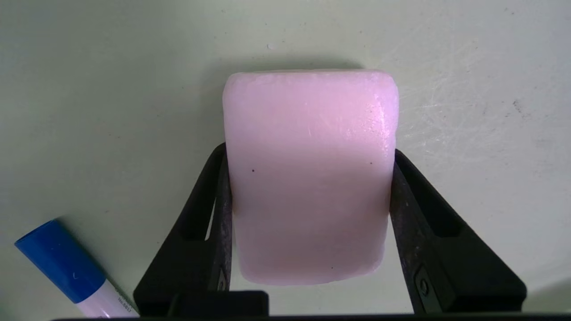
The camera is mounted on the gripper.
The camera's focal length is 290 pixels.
Q1. Quick sanity check: the spot at pixel <200, 34> more than 0.048 m out from the camera? (yes/no)
A1. Yes.

Q2. At what distance from the camera does the pale pink-white block seen at <308, 178> appear (m)?
A2. 0.110

Q3. So how far away from us is the spot at pixel <382, 270> in this picture (m)?
A3. 0.149

Q4. I'd like the distance from the camera to the spot at pixel <382, 49>. [m]
A4. 0.114

Q5. Measure the straight-line distance from the spot at pixel <433, 144> to the pale pink-white block seen at <308, 178>. [m]
A5. 0.062

Q6. How far is the spot at pixel <457, 136> from me, looking through this camera (m)?
A6. 0.127

